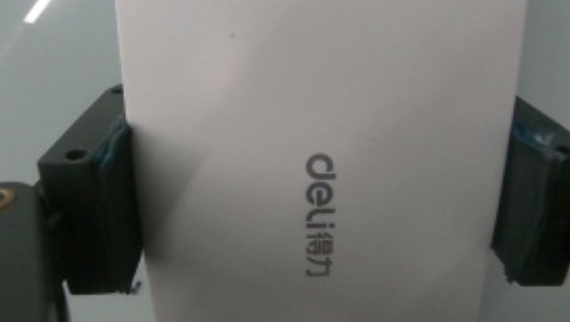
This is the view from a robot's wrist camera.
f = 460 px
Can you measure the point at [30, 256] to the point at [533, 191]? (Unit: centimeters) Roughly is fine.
8
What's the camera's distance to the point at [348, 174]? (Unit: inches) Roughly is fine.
4
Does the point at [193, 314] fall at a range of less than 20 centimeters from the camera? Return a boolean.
true
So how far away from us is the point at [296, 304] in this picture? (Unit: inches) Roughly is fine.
4
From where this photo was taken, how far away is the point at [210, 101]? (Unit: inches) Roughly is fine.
3
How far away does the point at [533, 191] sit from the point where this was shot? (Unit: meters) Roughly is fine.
0.08
